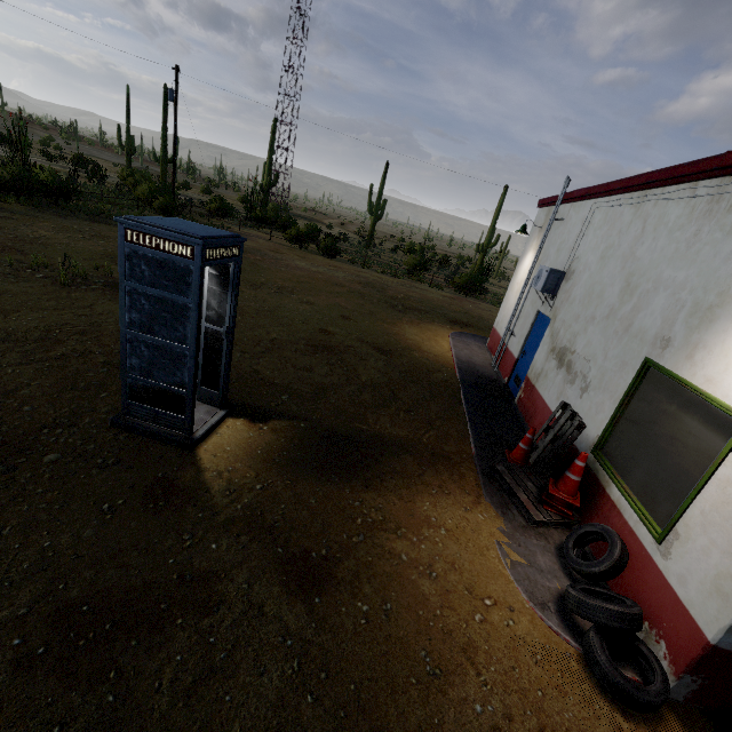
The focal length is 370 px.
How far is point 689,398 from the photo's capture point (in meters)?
4.12

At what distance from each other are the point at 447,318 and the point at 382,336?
5.82 metres

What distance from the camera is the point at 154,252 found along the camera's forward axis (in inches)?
159

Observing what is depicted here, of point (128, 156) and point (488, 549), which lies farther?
point (128, 156)

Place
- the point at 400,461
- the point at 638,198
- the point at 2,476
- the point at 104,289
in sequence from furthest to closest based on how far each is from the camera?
the point at 104,289, the point at 638,198, the point at 400,461, the point at 2,476

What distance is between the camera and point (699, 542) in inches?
137

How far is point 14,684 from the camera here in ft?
8.03

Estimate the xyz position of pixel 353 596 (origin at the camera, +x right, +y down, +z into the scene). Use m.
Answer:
(-0.12, 2.25, 3.58)

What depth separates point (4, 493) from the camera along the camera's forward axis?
3.65 metres

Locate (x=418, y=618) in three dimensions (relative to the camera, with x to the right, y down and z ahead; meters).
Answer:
(0.50, 2.44, 3.54)

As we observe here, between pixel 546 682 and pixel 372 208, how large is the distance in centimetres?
4586

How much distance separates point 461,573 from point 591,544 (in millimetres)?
2126

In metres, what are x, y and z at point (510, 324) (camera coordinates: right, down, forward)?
(4.33, -1.25, 10.95)

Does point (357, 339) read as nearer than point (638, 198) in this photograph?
No

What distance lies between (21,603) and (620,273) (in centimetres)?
837

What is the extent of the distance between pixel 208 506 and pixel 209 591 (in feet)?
3.32

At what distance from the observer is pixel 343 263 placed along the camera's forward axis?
26156 mm

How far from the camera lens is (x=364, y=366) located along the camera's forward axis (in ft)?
29.5

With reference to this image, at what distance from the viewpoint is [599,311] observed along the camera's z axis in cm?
639

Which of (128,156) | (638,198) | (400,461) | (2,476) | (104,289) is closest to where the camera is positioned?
(2,476)

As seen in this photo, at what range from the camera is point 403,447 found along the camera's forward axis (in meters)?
6.05

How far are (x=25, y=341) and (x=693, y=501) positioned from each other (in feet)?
31.8
